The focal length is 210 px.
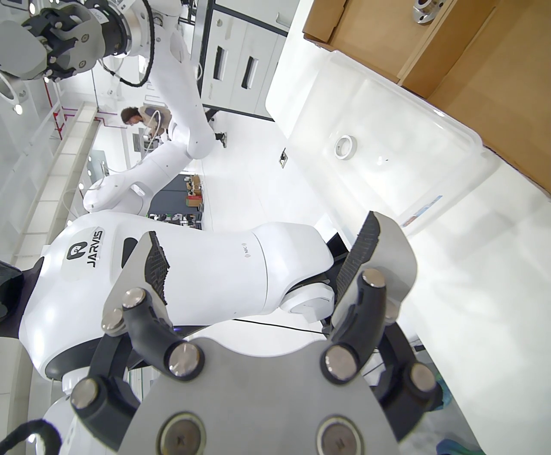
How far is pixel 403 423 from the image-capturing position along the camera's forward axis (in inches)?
2.02

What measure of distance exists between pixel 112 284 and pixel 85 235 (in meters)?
0.108

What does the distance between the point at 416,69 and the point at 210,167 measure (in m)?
4.350

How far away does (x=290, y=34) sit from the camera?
1.992ft

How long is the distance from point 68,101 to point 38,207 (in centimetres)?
268.8

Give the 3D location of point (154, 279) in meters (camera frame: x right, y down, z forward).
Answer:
(-0.051, 0.028, 0.097)

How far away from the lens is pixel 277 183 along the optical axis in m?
2.041

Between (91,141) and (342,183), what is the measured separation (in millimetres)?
6277

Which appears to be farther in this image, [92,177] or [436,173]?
[92,177]

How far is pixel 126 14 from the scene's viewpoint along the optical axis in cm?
25.0

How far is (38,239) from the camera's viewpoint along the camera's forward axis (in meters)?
3.703

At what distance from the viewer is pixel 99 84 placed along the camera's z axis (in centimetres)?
450.6

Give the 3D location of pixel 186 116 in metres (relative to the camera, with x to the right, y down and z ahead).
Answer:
(-0.175, -0.231, 0.458)

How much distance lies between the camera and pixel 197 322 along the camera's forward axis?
15.98 inches

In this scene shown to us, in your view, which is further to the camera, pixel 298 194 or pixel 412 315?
pixel 298 194

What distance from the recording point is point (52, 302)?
0.295 m

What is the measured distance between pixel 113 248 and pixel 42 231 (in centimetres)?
522.7

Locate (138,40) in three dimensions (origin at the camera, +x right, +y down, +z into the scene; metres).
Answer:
(-0.178, -0.258, 0.279)

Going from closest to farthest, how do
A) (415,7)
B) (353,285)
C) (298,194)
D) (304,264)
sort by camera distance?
1. (353,285)
2. (415,7)
3. (304,264)
4. (298,194)

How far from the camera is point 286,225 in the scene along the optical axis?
0.552 meters

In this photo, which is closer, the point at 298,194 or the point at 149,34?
the point at 149,34

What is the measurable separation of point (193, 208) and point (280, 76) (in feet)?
13.045

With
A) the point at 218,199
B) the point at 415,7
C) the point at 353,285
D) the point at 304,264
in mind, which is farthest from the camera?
the point at 218,199
